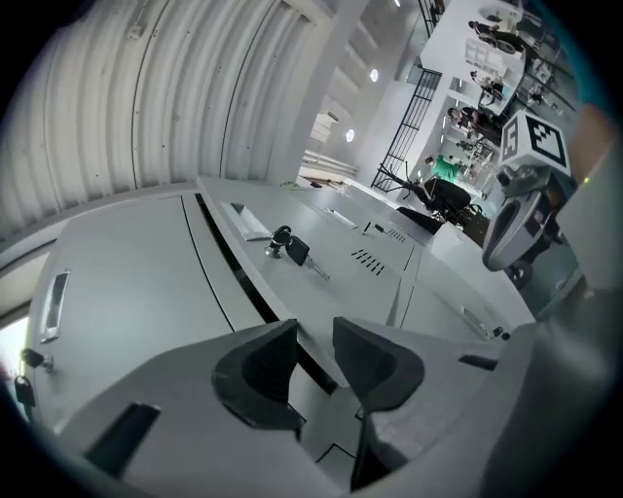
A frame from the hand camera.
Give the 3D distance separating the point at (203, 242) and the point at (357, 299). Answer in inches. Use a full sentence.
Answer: The point at (203, 242) and the point at (357, 299) are 8.7 inches apart.
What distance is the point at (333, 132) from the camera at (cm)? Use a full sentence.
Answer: The distance from the camera to the point at (333, 132) is 444.2 centimeters.
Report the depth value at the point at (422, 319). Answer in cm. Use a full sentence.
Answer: The point at (422, 319) has a depth from the camera of 19.4 centimeters.
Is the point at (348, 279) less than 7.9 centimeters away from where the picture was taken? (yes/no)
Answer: No.
